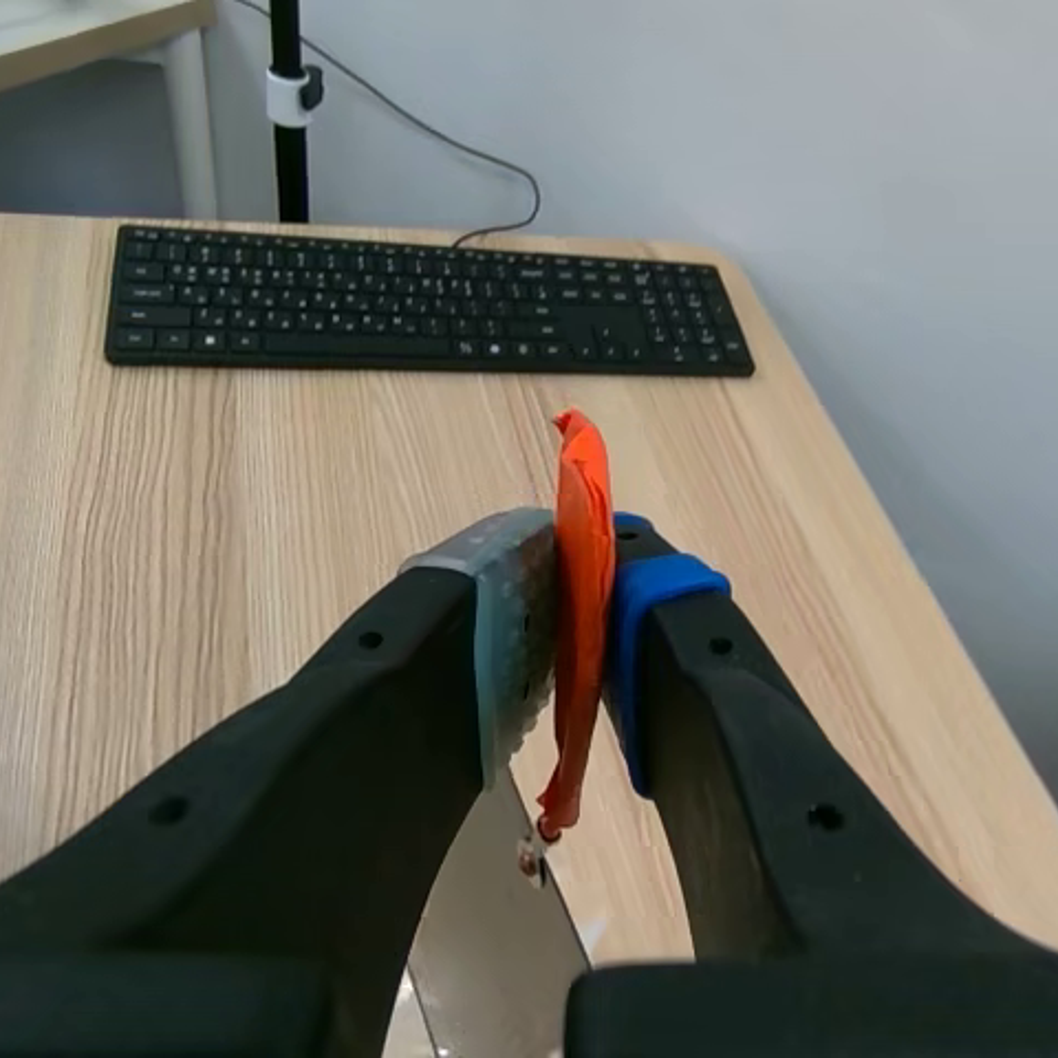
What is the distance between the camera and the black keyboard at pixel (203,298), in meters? About 0.523 meters
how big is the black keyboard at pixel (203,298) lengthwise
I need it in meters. About 0.408 meters
